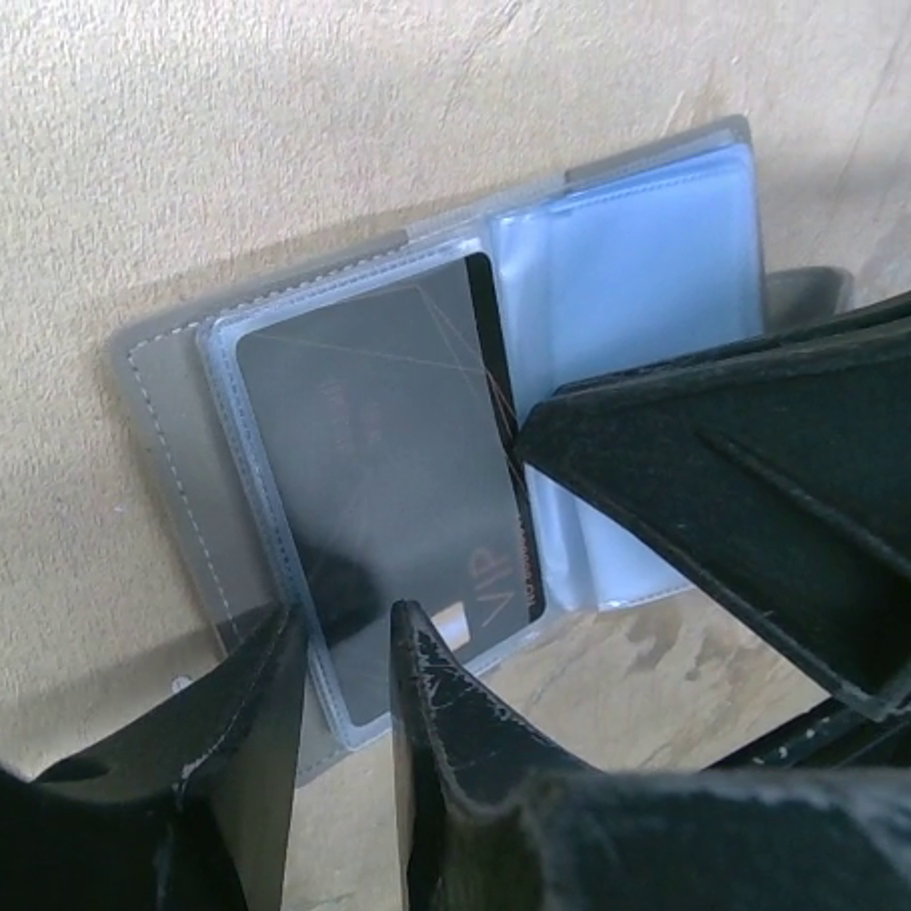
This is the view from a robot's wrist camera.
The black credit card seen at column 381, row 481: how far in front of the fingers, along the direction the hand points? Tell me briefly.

Roughly 0.023 metres ahead of the tips.

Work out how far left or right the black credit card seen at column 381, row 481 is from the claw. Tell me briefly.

Just about 0.007 metres right.

